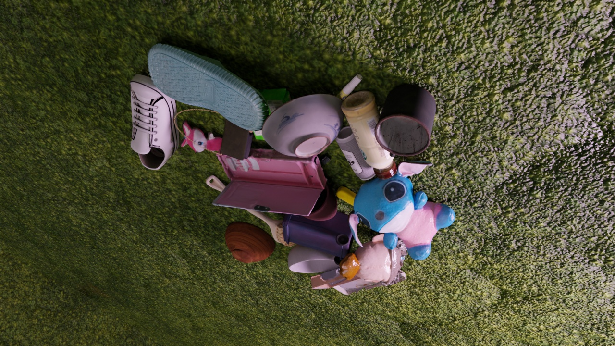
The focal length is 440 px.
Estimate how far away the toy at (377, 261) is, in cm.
99.7
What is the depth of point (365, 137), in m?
0.73
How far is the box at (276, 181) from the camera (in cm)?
89.9
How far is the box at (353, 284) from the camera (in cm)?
114.9
